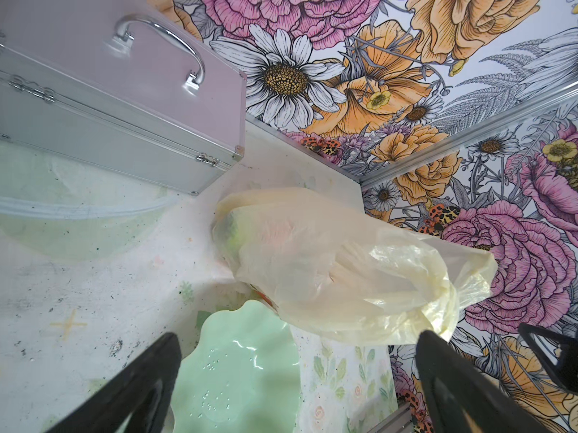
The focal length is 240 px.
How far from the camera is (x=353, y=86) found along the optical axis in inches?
23.19

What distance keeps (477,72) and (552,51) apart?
15.3 cm

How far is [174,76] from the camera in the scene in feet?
1.034

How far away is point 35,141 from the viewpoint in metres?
0.315

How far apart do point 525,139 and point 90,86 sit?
3.225 ft

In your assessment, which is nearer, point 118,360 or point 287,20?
point 118,360

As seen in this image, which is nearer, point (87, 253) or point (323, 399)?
point (87, 253)

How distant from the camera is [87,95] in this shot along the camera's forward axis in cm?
25.5

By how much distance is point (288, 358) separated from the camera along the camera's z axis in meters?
0.451

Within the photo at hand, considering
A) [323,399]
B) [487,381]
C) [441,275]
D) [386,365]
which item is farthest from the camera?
[386,365]

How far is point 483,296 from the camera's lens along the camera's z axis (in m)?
0.340

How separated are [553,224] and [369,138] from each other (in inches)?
20.76

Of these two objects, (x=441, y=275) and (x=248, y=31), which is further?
(x=248, y=31)

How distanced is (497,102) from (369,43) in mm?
460

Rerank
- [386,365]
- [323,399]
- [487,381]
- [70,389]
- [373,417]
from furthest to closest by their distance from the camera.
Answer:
[386,365] > [373,417] > [323,399] > [70,389] > [487,381]

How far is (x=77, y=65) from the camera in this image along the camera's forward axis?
24.4cm

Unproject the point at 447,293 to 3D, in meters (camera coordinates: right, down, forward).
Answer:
(0.132, 0.059, 0.197)

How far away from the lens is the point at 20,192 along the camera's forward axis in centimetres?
31.2

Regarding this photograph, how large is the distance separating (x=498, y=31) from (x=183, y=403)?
0.859 m

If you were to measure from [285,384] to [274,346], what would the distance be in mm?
60

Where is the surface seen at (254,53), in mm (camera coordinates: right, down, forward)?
(-70, -320, 504)

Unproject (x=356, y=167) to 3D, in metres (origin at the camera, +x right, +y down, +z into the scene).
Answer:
(0.264, -0.181, 0.933)

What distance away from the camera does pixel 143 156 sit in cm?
34.5
